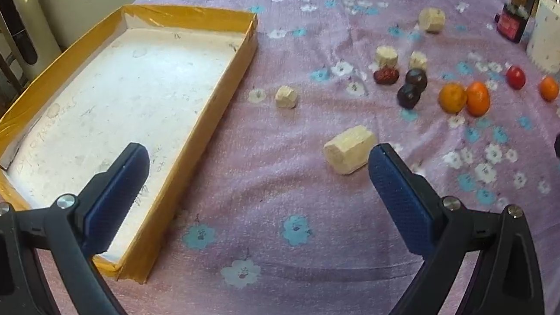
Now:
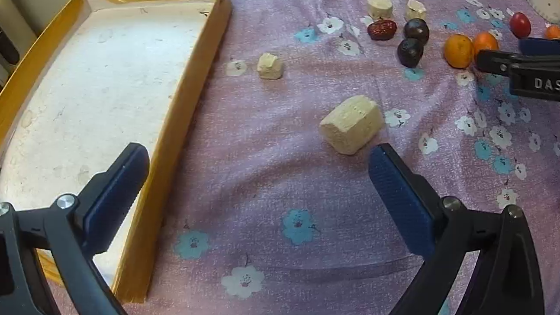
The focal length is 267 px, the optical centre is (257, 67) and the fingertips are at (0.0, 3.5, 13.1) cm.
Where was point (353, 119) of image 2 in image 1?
[352, 143]
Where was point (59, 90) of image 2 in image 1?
[89, 91]
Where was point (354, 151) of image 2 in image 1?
[350, 171]
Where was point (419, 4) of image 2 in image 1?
[421, 56]
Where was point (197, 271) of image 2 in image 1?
[200, 259]
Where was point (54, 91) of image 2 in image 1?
[84, 91]
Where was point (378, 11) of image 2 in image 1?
[384, 60]
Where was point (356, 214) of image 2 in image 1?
[347, 224]
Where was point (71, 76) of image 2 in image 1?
[103, 81]
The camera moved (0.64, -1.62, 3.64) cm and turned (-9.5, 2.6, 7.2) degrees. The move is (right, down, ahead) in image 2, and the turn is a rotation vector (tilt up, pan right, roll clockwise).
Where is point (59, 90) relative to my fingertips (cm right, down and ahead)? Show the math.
In image 1: (89, 91)
Lens distortion: too large to triangulate
Depth ≈ 24.0 cm
Right of the camera ≈ -22.5 cm
Down from the camera ≈ 2.6 cm
From the fingertips = (right, down, depth) − fingertips = (-22.5, 2.6, 24.0) − (0.0, 3.5, 13.1) = (-22.5, -0.9, 10.9) cm
If I closed now, would that point be between the fingertips? no
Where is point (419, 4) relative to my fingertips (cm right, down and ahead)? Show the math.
In image 1: (421, 56)
Lens distortion: significant, but it mostly cancels in the depth
Corrected for the turn = (421, 56) rotated by (9.5, -2.6, -7.2) degrees = (403, -8)
Shift in x = 403 − 419 = -16 px
Pixels from centre = 403 − 257 = 146 px
Depth = (focal length × move right − pixels from centre × move ahead) / shift = (267 × 0.64 − 146 × 3.64) / (-16) = (170.88 − 531.44) / (-16) = -360.56 / (-16) = 22.5 cm
Right of the camera ≈ 16.1 cm
Down from the camera ≈ -6.3 cm
From the fingertips = (right, down, depth) − fingertips = (16.1, -6.3, 22.5) − (0.0, 3.5, 13.1) = (16.1, -9.8, 9.4) cm
If I closed now, would that point be between the fingertips? no
